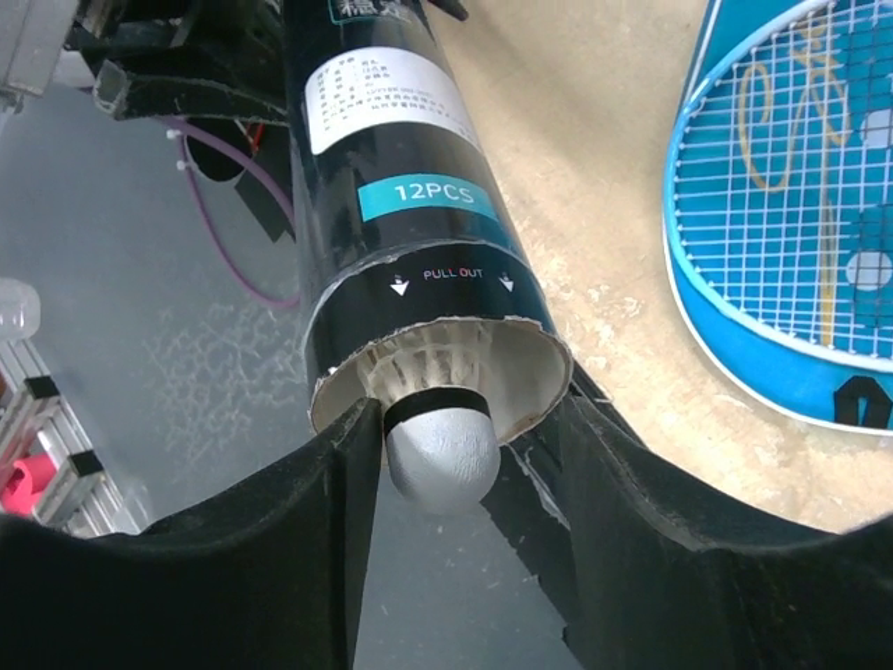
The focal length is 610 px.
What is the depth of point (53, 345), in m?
0.692
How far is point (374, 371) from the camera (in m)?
0.137
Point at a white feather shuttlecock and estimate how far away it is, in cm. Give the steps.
Position in the image: (440, 440)
Edges: (422, 327), (434, 511)
Size in the image = sqrt((434 - 422)^2 + (511 - 327)^2) = 184 px
Actual size: about 4.2 cm
Distance from the camera = focal length * actual size / size in the image = 610 * 4.2 / 184 = 13.9 cm
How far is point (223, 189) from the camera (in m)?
0.531
